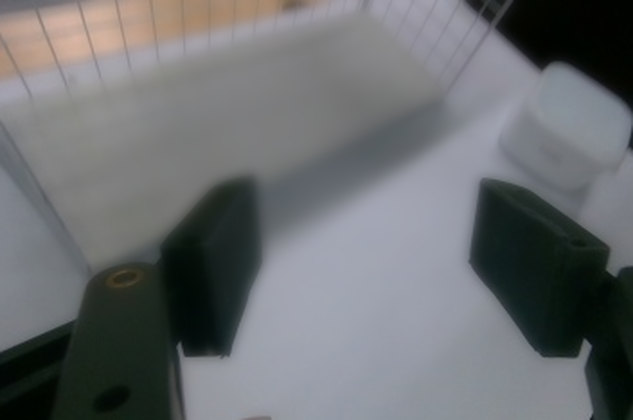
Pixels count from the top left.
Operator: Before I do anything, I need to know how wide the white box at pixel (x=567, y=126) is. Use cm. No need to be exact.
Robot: 11 cm
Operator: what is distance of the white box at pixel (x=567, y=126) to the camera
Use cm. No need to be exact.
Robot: 39 cm
